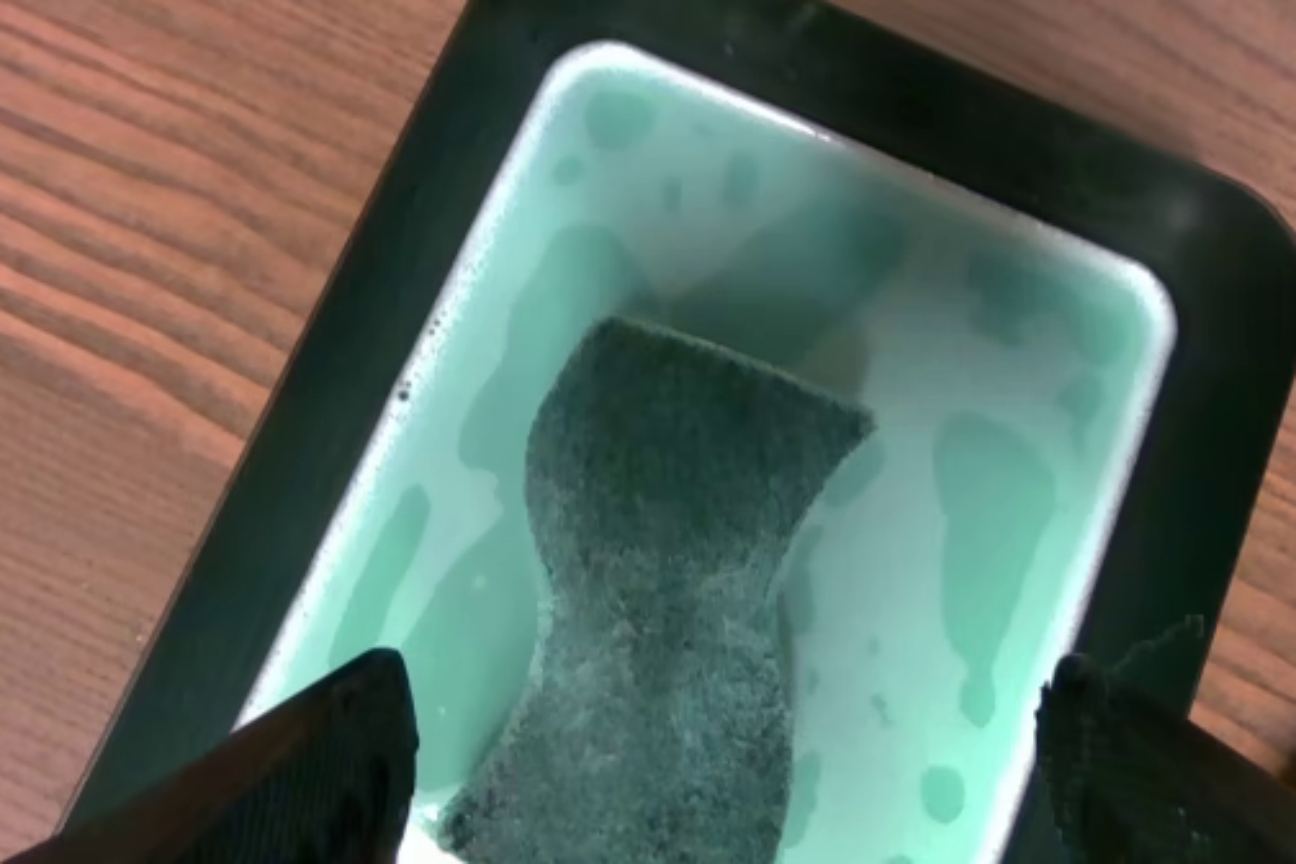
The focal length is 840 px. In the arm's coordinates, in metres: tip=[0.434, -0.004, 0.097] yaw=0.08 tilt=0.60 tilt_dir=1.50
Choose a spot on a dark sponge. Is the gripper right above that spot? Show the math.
Dark sponge: pixel (659, 579)
Going straight down, the gripper lands at: (688, 624)
Gap right in the picture ≈ -0.005 m
Gap up in the picture ≈ 0.008 m
Picture right, in the arm's axes = (cos(yaw), sin(yaw)) = (cos(0.08), sin(0.08)) = (0.997, 0.080)
Picture up, in the arm's axes = (-sin(yaw), cos(yaw)) = (-0.080, 0.997)
Move = gap right × picture right + gap up × picture up = -0.005 × (0.997, 0.080) + 0.008 × (-0.080, 0.997) = (-0.006, 0.008) m
Target = tip + move = (0.434, -0.004) + (-0.006, 0.008) = (0.428, 0.004) m
Length of the move = √((-0.006)² + 0.008²) = 0.010 m
Lined up (within 0.02 m)? 0.010 < 0.02, so yes
